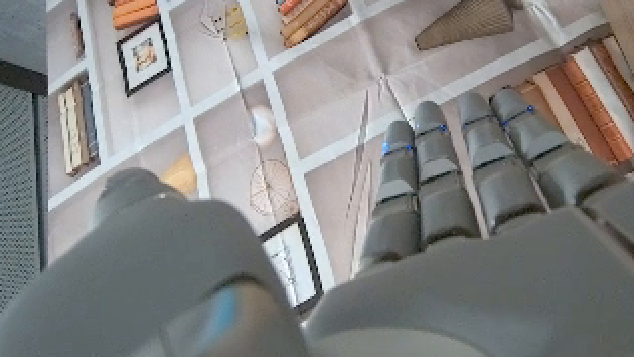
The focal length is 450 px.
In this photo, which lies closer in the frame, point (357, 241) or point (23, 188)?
point (357, 241)

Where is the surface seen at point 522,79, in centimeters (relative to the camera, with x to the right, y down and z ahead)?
(23.7, -10.4, 47.7)

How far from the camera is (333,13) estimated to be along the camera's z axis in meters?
0.614

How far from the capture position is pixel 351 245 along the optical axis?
53.7 cm

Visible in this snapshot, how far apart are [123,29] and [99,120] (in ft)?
0.492

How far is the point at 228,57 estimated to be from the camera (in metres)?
0.683

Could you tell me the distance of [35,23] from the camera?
4.828ft

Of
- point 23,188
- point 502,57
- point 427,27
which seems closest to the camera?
point 502,57

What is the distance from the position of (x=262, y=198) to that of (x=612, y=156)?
0.417 metres

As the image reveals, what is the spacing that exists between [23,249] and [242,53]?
3.913 ft

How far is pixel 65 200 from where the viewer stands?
784mm

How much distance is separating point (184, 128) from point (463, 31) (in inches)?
16.68

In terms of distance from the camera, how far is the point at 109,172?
2.469 ft

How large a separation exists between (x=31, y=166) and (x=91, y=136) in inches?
39.16

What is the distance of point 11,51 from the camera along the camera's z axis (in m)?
1.586

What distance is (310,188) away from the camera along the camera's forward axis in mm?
577

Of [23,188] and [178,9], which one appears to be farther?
[23,188]

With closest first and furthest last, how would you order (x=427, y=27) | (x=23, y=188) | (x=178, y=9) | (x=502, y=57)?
(x=502, y=57), (x=427, y=27), (x=178, y=9), (x=23, y=188)

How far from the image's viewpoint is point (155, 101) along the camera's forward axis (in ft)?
2.411

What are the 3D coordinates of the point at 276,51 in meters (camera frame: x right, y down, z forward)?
(-0.054, -0.169, 0.644)

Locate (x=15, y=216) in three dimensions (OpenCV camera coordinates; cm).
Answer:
(-89.3, 9.4, 153.2)

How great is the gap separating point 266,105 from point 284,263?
199mm
